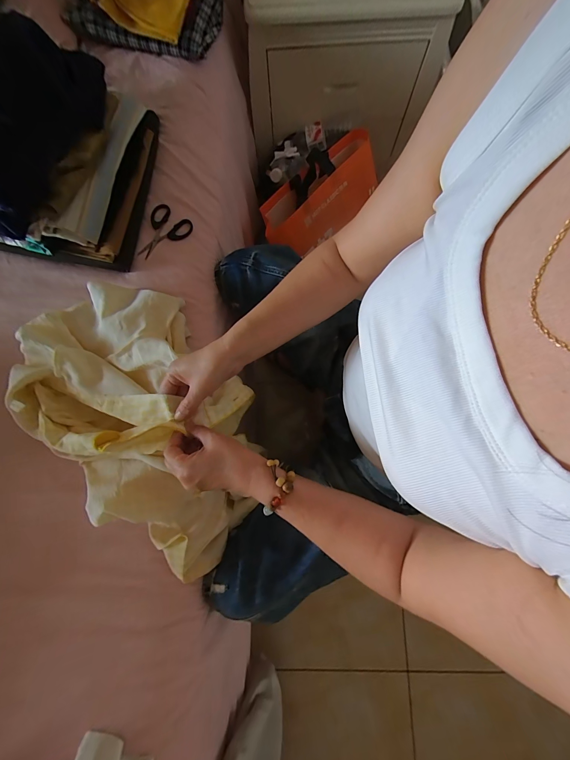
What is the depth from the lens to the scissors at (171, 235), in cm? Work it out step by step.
Edge pixels: (170, 208), (138, 256)
Actual size across the view ≈ 10.0 cm
Apparent size = √((170 − 138)² + (256 − 208)²) = 58 px
Focal length ≈ 280 px
Distance from the camera = focal length × actual size / apparent size = 280 × 10.0 / 58 = 48.3 cm
